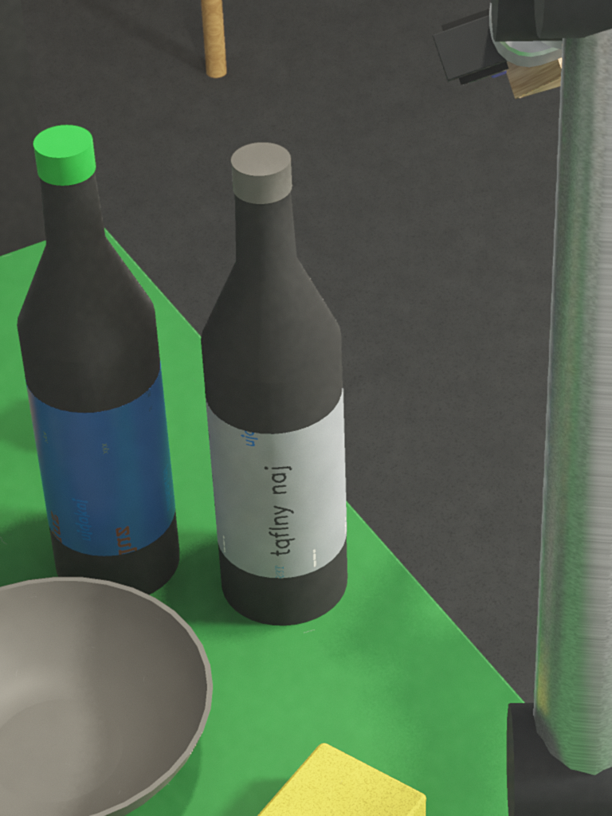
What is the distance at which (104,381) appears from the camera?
1.09 m

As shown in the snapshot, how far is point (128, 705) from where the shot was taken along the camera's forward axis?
1132 millimetres

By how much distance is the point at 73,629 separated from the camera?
1152 millimetres

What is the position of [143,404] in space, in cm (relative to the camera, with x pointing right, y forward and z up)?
(-9.0, 111.6, 0.2)

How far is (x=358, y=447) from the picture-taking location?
2209 mm

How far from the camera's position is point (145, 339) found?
1.09 metres

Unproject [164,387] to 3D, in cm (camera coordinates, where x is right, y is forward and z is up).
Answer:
(-9.5, 135.0, 1.4)

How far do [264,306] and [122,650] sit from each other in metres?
0.23

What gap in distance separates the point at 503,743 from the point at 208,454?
0.977 ft

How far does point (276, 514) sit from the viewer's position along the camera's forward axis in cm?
112.2

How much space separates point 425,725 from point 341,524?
4.92 inches

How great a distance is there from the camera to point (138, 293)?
3.588 ft

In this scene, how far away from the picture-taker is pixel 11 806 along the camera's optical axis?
108.2 centimetres

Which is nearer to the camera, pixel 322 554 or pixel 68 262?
pixel 68 262

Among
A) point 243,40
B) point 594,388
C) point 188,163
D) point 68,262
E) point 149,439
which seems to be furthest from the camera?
point 243,40

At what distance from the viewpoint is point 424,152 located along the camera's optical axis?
2643 mm

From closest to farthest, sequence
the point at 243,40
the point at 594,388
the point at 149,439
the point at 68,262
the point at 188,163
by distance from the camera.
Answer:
the point at 594,388, the point at 68,262, the point at 149,439, the point at 188,163, the point at 243,40

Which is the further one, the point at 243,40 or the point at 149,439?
the point at 243,40

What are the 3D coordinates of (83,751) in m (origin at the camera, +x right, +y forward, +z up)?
(-0.122, 1.109, -0.189)

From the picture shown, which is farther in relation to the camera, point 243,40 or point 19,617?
point 243,40

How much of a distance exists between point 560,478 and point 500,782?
328mm

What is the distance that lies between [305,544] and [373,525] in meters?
0.98

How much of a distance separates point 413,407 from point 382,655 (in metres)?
1.11
